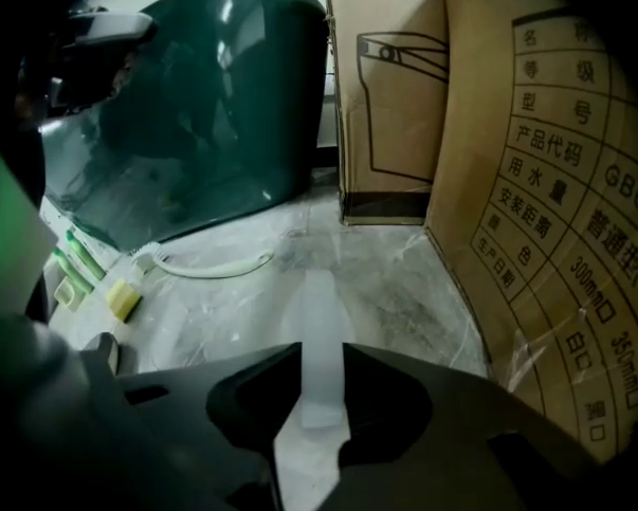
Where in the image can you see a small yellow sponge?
[122,298]

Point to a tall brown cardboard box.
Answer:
(536,198)

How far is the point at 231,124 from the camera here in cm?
23.1

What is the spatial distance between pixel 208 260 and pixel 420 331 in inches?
13.30

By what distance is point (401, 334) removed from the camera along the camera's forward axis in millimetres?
142

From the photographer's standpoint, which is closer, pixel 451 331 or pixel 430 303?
pixel 451 331

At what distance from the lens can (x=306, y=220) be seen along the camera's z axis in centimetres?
31.5

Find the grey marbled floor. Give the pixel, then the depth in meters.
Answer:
(409, 294), 0.174 meters

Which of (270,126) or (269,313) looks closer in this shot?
(269,313)

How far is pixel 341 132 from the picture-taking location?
0.207 m

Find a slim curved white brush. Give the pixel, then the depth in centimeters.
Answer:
(219, 271), 22.7 centimeters

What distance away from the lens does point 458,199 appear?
15.3 centimetres

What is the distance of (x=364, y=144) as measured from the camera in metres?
0.208

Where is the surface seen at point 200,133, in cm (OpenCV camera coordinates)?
(-22.9, -23.4, 22.7)

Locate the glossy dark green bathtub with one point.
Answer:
(198, 102)

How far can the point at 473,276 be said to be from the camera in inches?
5.38

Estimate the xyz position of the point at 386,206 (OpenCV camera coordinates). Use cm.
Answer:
(11.9, -8.7, 26.4)

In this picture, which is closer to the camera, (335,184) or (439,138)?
(439,138)

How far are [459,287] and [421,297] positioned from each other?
0.188ft

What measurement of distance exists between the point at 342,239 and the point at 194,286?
254mm

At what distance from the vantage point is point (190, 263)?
262mm
